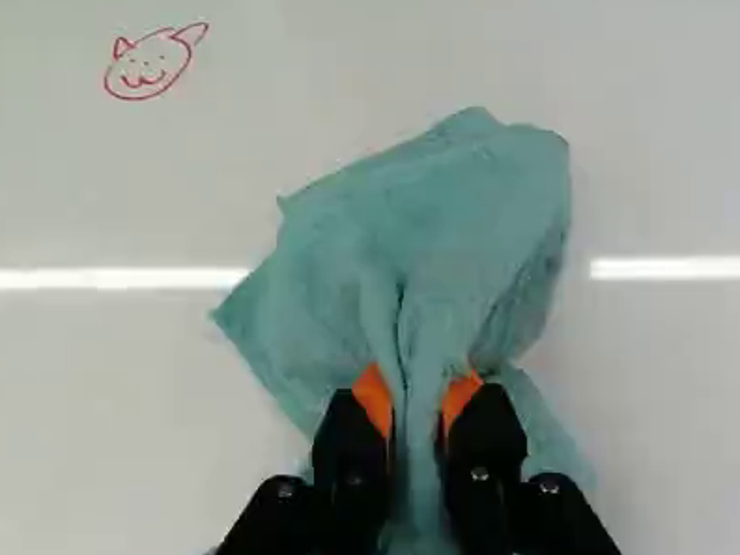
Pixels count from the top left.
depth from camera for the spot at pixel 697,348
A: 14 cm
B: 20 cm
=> B
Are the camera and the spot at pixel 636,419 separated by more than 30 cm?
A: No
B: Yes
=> A
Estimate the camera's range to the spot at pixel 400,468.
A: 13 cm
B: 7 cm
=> A
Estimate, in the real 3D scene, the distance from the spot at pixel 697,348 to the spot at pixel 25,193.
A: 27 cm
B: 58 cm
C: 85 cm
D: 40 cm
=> D
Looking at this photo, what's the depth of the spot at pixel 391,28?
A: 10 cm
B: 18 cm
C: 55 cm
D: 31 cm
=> D
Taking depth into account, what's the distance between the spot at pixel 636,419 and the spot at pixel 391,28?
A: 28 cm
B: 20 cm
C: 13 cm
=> A
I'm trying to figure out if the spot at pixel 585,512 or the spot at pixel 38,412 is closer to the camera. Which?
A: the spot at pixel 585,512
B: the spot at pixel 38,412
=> A
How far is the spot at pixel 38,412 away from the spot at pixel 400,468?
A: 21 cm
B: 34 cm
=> A
